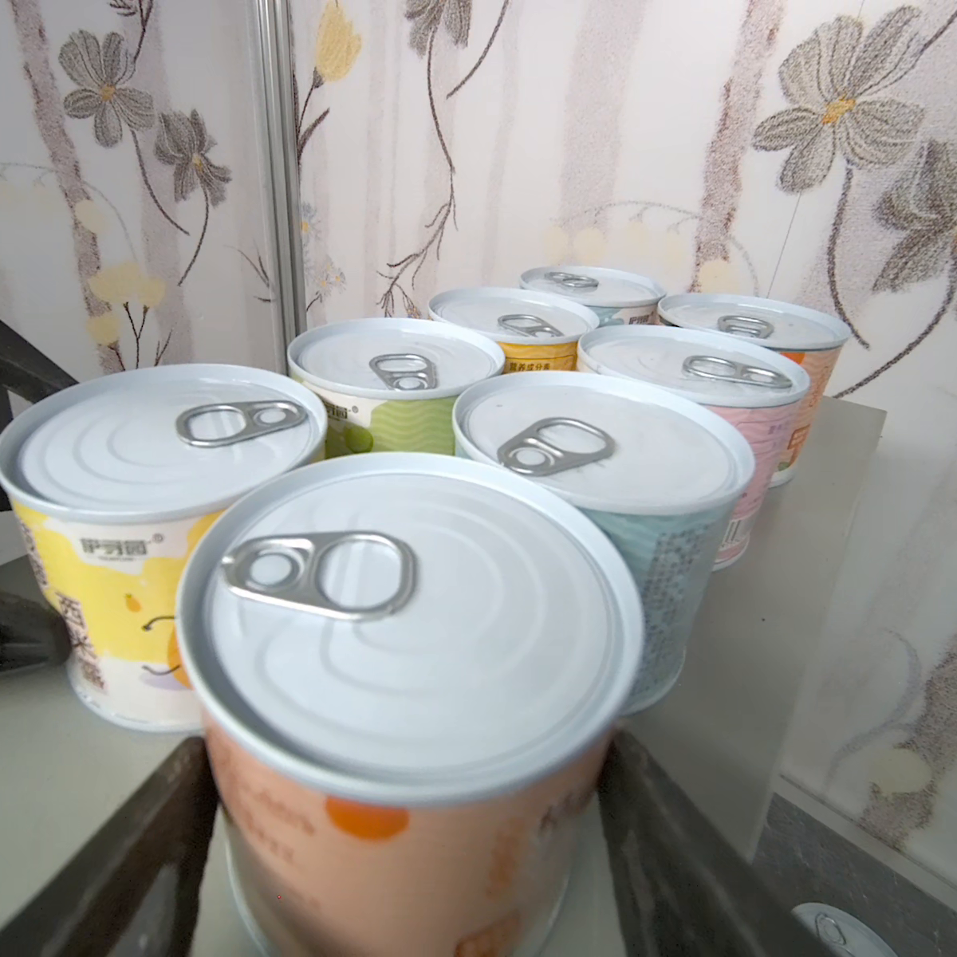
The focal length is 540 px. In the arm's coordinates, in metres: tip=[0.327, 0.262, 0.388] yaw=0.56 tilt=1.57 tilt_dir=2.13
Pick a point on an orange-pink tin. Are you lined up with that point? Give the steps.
Orange-pink tin: pixel (413, 623)
Going straight down, the gripper lands at: (398, 768)
Error right in the image ≈ 0.002 m
Error up in the image ≈ 0.003 m
Image right, in the arm's axes = (cos(yaw), sin(yaw)) = (cos(0.56), sin(0.56)) = (0.847, 0.531)
Image up, in the arm's axes = (-sin(yaw), cos(yaw)) = (-0.531, 0.847)
Move = error right * image right + error up * image up = 0.002 * (0.847, 0.531) + 0.003 * (-0.531, 0.847) = (0.000, 0.004) m
New position = tip + move = (0.327, 0.262) + (0.000, 0.004) = (0.327, 0.266) m
Length of the move = sqrt(0.000^2 + 0.004^2) = 0.004 m
Lined up (within 0.02 m)? 0.004 < 0.02, so yes
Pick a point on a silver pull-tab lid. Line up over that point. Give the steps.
Silver pull-tab lid: pixel (297, 553)
Going straight down, the gripper lands at: (398, 768)
Error right in the image ≈ -0.019 m
Error up in the image ≈ 0.018 m
Image right, in the arm's axes = (cos(yaw), sin(yaw)) = (cos(0.56), sin(0.56)) = (0.847, 0.531)
Image up, in the arm's axes = (-sin(yaw), cos(yaw)) = (-0.531, 0.847)
Move = error right * image right + error up * image up = -0.019 * (0.847, 0.531) + 0.018 * (-0.531, 0.847) = (-0.026, 0.005) m
New position = tip + move = (0.327, 0.262) + (-0.026, 0.005) = (0.301, 0.267) m
Length of the move = sqrt((-0.026)^2 + 0.005^2) = 0.026 m
Lined up before the move (within 0.02 m)? 0.026 >= 0.02, so no
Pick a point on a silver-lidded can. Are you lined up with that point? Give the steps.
Silver-lidded can: pixel (616, 443)
Going straight down, the gripper lands at: (398, 768)
Error right in the image ≈ 0.055 m
Error up in the image ≈ 0.066 m
Image right, in the arm's axes = (cos(yaw), sin(yaw)) = (cos(0.56), sin(0.56)) = (0.847, 0.531)
Image up, in the arm's axes = (-sin(yaw), cos(yaw)) = (-0.531, 0.847)
Move = error right * image right + error up * image up = 0.055 * (0.847, 0.531) + 0.066 * (-0.531, 0.847) = (0.012, 0.085) m
New position = tip + move = (0.327, 0.262) + (0.012, 0.085) = (0.339, 0.347) m
Length of the move = sqrt(0.012^2 + 0.085^2) = 0.086 m
Lined up (within 0.02 m)? 0.086 >= 0.02, so no
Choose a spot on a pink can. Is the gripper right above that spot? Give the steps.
Pink can: pixel (748, 383)
Going straight down, the gripper lands at: (398, 768)
Error right in the image ≈ 0.115 m
Error up in the image ≈ 0.108 m
Image right, in the arm's axes = (cos(yaw), sin(yaw)) = (cos(0.56), sin(0.56)) = (0.847, 0.531)
Image up, in the arm's axes = (-sin(yaw), cos(yaw)) = (-0.531, 0.847)
Move = error right * image right + error up * image up = 0.115 * (0.847, 0.531) + 0.108 * (-0.531, 0.847) = (0.040, 0.153) m
New position = tip + move = (0.327, 0.262) + (0.040, 0.153) = (0.367, 0.415) m
Length of the move = sqrt(0.040^2 + 0.153^2) = 0.158 m
Lined up (within 0.02 m)? 0.158 >= 0.02, so no
